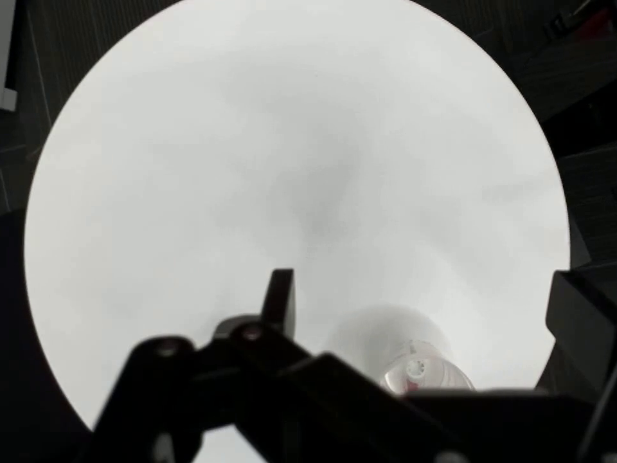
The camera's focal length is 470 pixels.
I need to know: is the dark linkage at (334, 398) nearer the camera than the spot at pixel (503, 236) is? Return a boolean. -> True
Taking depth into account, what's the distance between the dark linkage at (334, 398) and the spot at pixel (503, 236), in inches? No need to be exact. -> About 18 inches
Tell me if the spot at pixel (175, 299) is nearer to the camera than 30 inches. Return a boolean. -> True
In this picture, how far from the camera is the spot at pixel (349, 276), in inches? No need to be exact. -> About 20 inches
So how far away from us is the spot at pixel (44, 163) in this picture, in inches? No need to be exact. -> About 22 inches
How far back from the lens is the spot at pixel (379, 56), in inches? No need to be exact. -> About 19 inches
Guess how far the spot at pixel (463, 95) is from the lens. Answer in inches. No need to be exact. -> About 19 inches
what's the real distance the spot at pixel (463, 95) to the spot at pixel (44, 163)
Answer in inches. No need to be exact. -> About 18 inches
